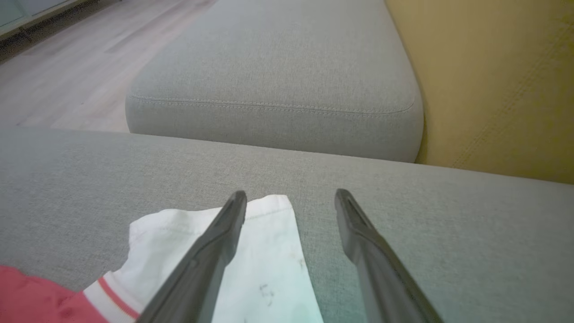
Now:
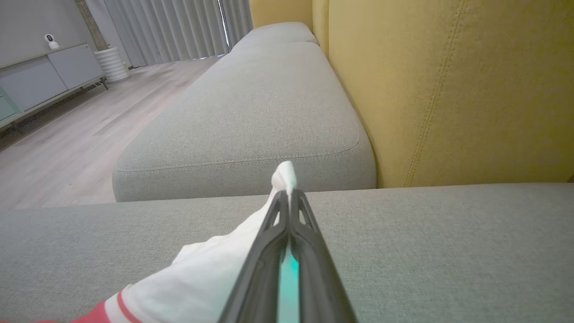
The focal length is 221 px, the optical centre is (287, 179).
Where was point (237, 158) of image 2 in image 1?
[268, 101]
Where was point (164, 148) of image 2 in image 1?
[184, 77]
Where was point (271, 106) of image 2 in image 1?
[314, 42]
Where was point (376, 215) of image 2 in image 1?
[438, 201]
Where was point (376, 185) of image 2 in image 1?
[417, 157]
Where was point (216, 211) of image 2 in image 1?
[245, 164]
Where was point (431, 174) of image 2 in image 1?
[493, 158]
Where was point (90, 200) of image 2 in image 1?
[102, 123]
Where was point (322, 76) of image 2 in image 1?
[376, 13]
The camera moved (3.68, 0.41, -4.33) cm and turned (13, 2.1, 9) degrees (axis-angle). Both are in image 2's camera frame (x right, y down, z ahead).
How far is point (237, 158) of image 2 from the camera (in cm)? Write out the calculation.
Match in image 1: (268, 101)
Lens distortion: small
Corrected for the turn = (268, 101) rotated by (-13, -2.1, -9) degrees = (253, 158)
Disparity in x = 253 - 237 = 16 px
Pixels from centre = 253 - 287 = -34 px
Depth = (focal length * move right - pixels from centre * move ahead) / disparity = (221 * 3.68 - (-34) * (-4.33)) / 16 = (813.28 - 147.22) / 16 = 666.06 / 16 = 41.6 cm
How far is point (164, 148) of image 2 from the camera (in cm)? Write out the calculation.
Match in image 1: (184, 77)
Lens distortion: small
Corrected for the turn = (184, 77) rotated by (-13, -2.1, -9) degrees = (171, 148)
Disparity in x = 171 - 164 = 7 px, too small to triangulate
Depth by eye ≈ 44.5 cm
